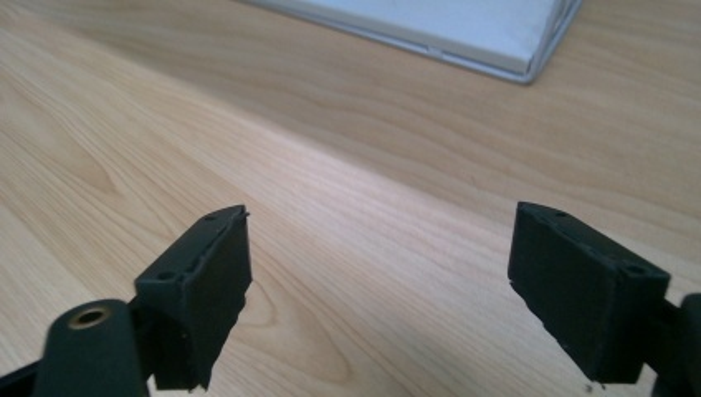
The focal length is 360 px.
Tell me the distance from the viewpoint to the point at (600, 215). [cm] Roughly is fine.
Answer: 16 centimeters.
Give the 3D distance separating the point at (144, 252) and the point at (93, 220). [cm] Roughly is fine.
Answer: 4 centimeters.
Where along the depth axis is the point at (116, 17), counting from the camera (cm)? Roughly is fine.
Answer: 31 centimeters.
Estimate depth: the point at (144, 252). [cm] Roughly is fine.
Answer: 17 centimeters.
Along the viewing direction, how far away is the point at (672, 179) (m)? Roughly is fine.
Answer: 0.17 meters.
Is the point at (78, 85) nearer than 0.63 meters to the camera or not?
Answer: Yes.
